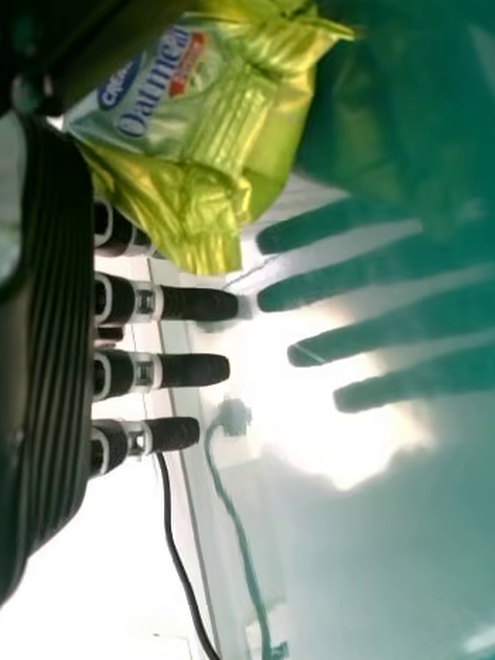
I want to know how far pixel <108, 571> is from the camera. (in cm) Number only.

44.6

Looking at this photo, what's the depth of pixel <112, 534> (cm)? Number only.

44.4

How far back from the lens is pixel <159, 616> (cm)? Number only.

41.2

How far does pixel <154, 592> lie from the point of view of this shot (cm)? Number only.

41.6

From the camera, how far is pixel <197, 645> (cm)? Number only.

38.3

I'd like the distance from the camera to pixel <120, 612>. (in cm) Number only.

43.7

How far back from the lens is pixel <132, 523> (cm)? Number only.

43.2

